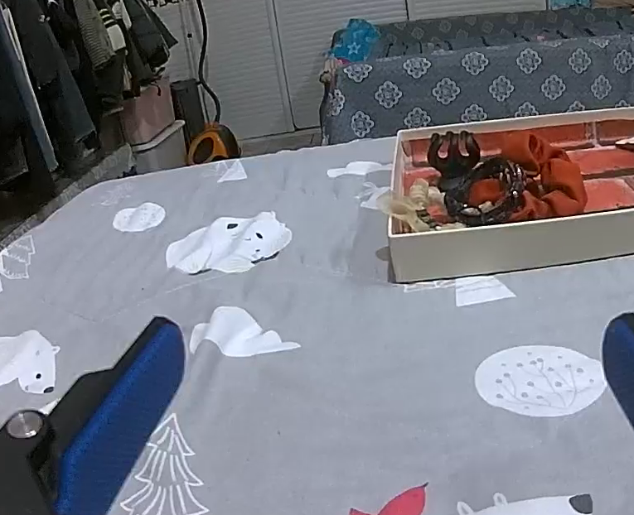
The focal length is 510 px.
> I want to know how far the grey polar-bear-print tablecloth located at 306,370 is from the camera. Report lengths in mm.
approximately 267 millimeters
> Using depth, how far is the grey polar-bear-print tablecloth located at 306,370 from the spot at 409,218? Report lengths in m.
approximately 0.127 meters
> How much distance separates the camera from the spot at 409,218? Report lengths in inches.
approximately 13.1 inches
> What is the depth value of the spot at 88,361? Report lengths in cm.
approximately 30.0 centimeters
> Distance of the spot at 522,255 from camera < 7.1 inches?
no
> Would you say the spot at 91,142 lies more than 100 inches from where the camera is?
no
